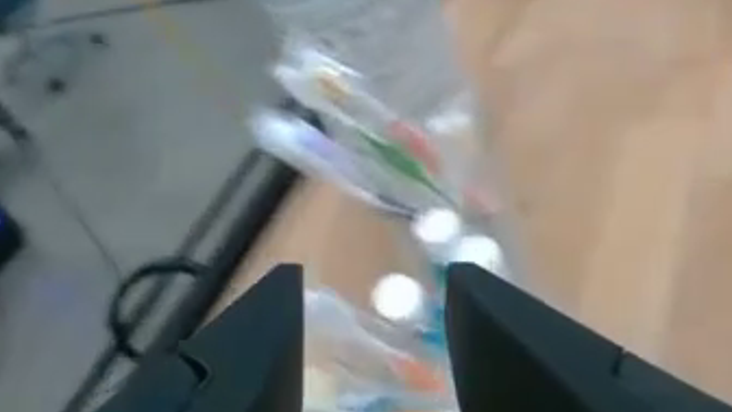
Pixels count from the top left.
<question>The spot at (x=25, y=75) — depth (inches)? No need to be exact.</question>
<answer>144</answer>
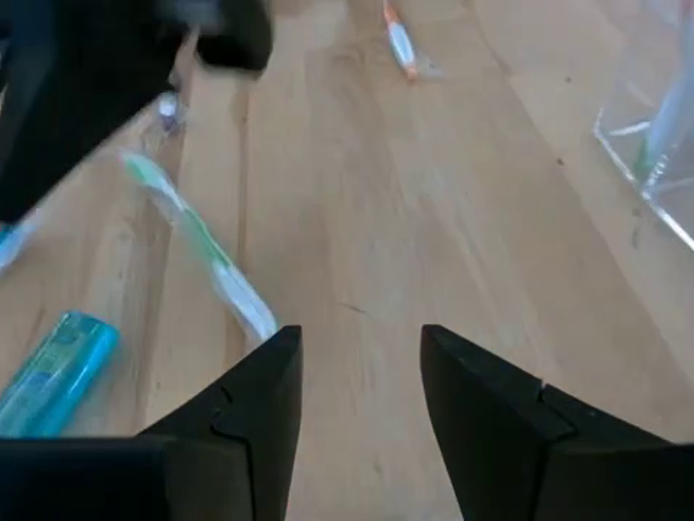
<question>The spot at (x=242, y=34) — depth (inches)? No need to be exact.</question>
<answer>6</answer>
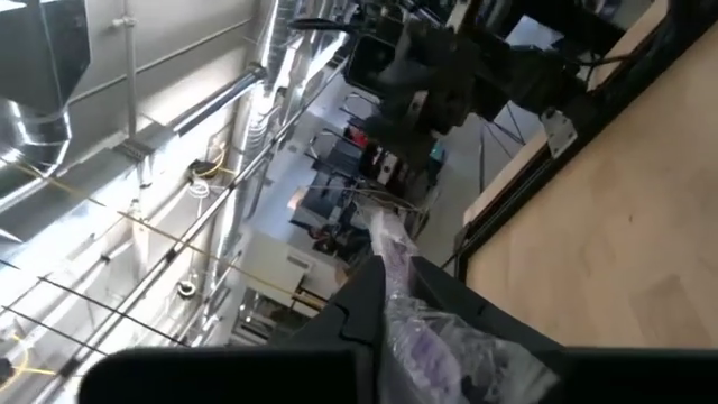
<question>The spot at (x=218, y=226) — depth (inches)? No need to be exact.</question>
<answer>200</answer>
